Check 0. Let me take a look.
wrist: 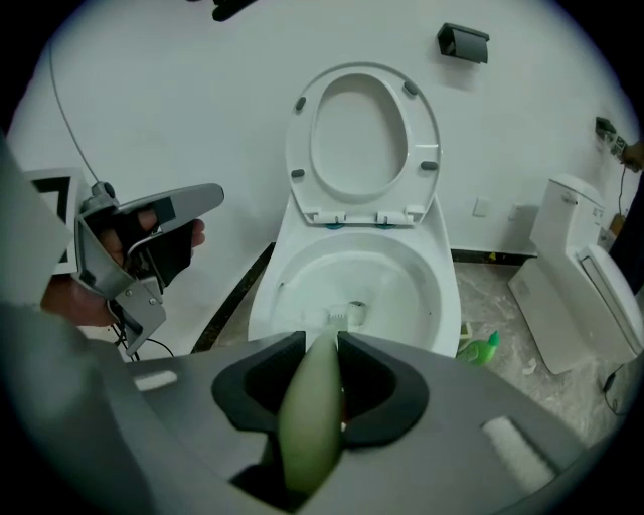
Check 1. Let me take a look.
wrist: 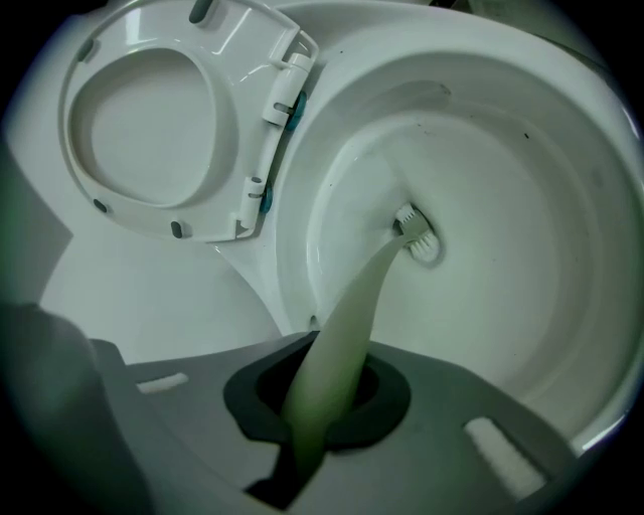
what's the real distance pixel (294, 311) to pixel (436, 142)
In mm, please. 288
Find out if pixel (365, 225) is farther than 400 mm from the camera nope
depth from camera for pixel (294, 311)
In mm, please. 225
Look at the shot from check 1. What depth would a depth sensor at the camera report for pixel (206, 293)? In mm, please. 574
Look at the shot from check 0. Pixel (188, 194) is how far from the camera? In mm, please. 103
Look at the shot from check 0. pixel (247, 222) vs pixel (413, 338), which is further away pixel (247, 222)
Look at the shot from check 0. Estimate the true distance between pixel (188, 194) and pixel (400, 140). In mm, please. 396
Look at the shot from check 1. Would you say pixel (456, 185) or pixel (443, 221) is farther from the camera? pixel (443, 221)
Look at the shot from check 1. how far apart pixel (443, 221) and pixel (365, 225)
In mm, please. 123
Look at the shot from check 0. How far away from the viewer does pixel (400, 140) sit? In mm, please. 267
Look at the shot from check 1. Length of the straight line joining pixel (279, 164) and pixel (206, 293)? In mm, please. 654
